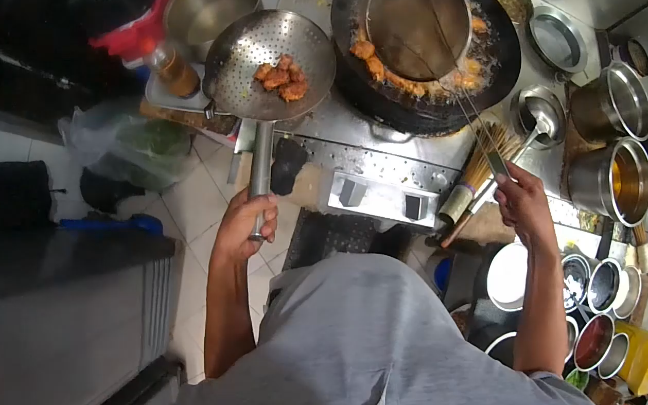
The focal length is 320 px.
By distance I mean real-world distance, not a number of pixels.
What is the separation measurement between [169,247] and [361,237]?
0.87 m

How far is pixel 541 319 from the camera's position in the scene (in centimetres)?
34.8

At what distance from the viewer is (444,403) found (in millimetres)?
194

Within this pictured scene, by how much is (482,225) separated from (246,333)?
56.8 centimetres

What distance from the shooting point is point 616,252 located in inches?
25.94

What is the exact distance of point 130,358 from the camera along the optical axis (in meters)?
1.01

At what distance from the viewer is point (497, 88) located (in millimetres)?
614

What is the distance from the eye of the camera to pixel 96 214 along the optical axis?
1.31 meters

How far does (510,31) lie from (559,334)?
26.69 inches

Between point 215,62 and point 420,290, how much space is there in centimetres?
54.1

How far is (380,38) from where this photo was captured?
623mm

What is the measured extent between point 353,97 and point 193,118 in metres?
0.43

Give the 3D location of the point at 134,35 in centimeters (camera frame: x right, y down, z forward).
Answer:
(-58.2, -50.6, 73.6)

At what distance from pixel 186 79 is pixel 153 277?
0.80m

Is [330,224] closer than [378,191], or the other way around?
[378,191]

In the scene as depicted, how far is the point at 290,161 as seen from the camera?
745 mm

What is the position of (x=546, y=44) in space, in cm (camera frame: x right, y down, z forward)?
(68.8, -50.2, 71.4)

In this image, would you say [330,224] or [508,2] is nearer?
[508,2]

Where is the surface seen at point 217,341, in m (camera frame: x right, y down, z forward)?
(-0.161, 0.207, 0.422)

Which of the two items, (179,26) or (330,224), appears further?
(330,224)

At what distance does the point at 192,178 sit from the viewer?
1422 millimetres
